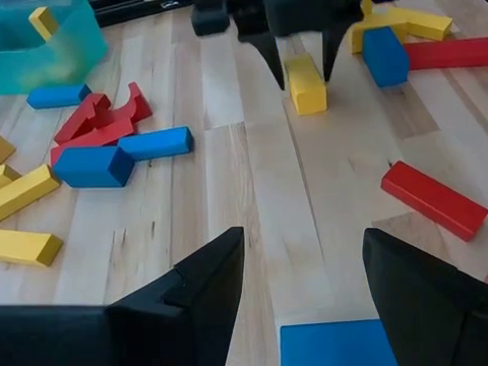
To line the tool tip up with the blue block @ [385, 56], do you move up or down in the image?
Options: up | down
up
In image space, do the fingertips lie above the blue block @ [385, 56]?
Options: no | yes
no
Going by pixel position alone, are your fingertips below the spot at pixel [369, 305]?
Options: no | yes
no
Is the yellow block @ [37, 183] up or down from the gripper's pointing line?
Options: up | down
down
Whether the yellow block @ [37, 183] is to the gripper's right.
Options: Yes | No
No
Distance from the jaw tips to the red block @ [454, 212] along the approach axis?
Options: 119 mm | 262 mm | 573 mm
119 mm
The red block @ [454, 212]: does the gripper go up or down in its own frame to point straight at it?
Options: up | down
down
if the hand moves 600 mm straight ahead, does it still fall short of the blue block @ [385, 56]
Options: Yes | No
No
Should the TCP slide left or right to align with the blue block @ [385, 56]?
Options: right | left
right
